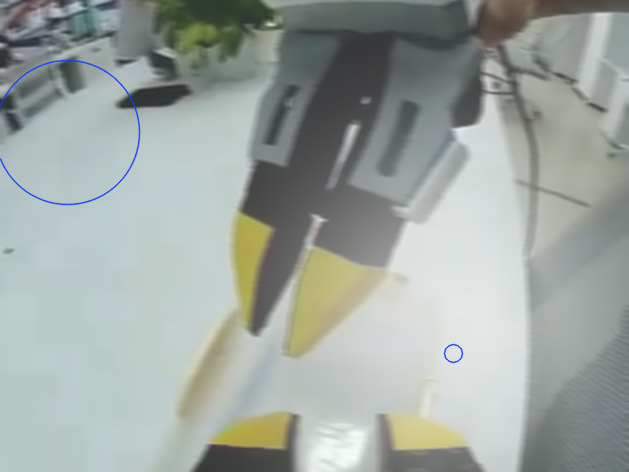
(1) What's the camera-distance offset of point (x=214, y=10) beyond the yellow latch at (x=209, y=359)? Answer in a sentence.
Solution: The distance from the camera to point (x=214, y=10) minus the distance to the yellow latch at (x=209, y=359) comes out to 31.8 centimeters.
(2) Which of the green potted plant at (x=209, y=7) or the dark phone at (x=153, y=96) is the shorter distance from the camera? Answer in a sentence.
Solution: Of the green potted plant at (x=209, y=7) and the dark phone at (x=153, y=96), the camera is closer to the green potted plant.
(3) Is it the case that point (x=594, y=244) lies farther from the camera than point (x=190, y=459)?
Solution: yes
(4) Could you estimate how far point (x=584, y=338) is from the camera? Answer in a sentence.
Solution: From the lens, point (x=584, y=338) is about 21.1 centimeters away.
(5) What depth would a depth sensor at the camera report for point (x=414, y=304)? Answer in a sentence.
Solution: From the lens, point (x=414, y=304) is about 26.5 centimeters away.
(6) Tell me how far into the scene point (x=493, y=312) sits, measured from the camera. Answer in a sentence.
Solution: Relative to the camera, point (x=493, y=312) sits at a depth of 25.4 centimeters.
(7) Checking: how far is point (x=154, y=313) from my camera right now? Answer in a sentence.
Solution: Seen from the camera, point (x=154, y=313) lies at a depth of 26.1 centimeters.
